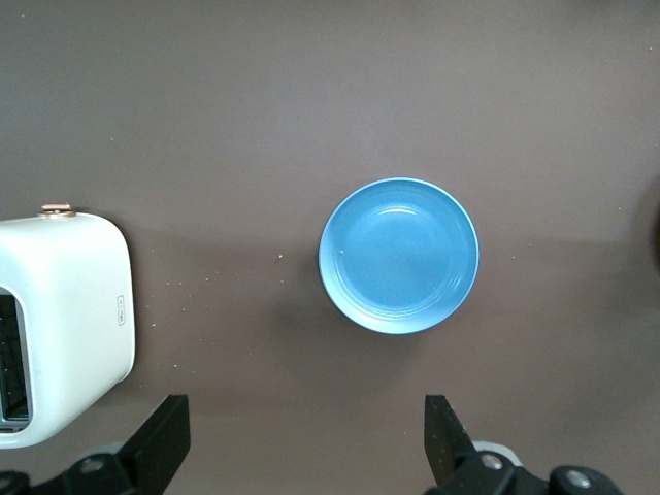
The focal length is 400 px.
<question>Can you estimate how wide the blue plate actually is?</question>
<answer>About 0.20 m.</answer>
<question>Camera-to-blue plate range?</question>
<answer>About 0.51 m.</answer>
